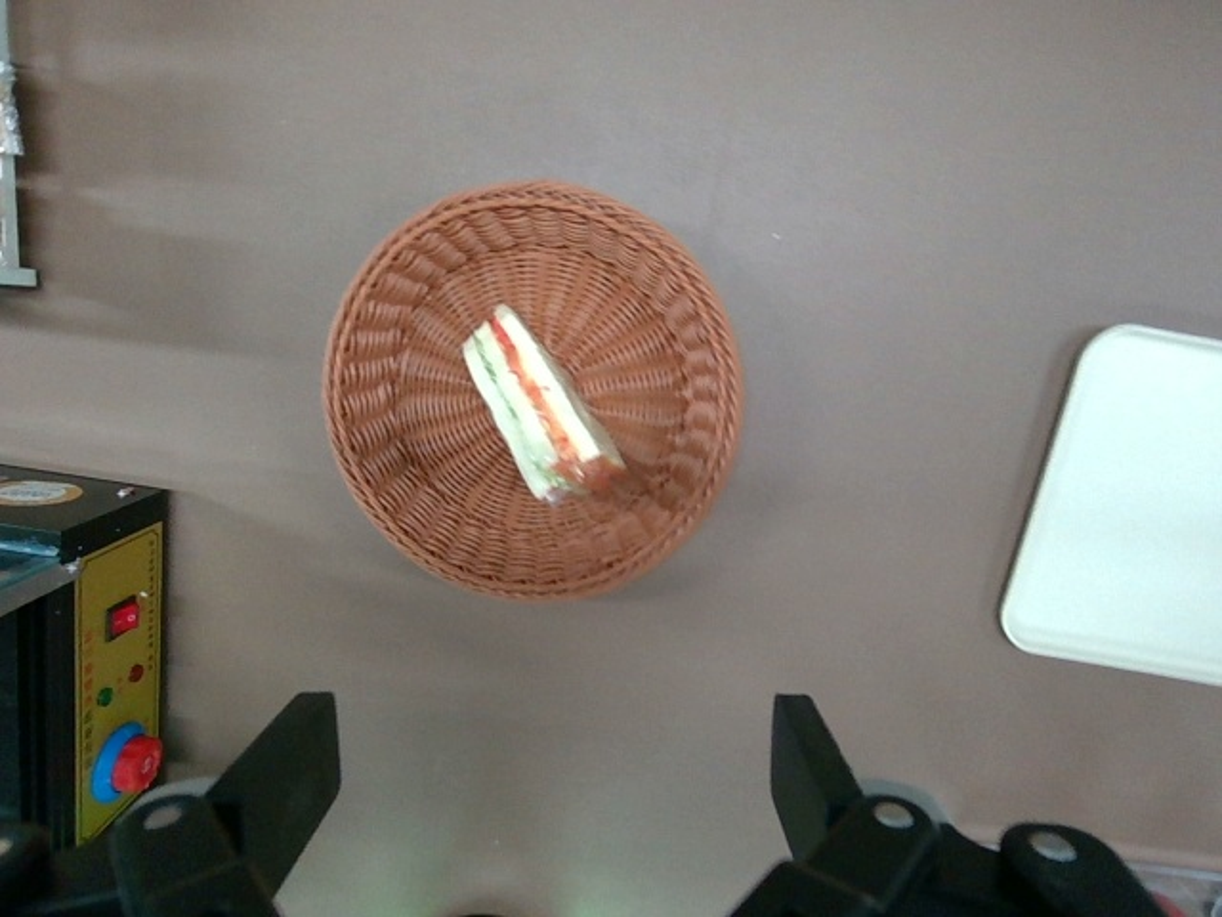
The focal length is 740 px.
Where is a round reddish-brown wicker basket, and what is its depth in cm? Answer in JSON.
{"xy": [401, 383], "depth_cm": 55.8}
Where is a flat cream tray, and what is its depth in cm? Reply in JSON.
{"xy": [1137, 516], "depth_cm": 58.1}
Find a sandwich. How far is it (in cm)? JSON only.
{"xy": [541, 407], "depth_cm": 47.7}
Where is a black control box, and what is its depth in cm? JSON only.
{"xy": [86, 650], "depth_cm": 51.0}
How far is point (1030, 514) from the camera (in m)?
0.58
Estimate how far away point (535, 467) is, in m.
0.47
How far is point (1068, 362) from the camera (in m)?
0.56
